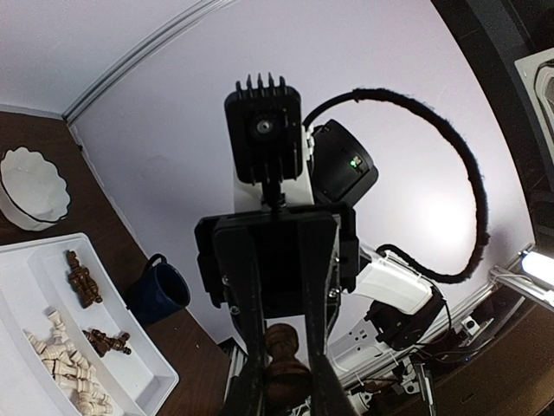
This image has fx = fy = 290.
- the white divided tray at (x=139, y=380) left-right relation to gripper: left
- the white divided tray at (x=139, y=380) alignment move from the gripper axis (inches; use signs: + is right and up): (-8.6, -11.1)
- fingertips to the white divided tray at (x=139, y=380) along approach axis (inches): 6.1
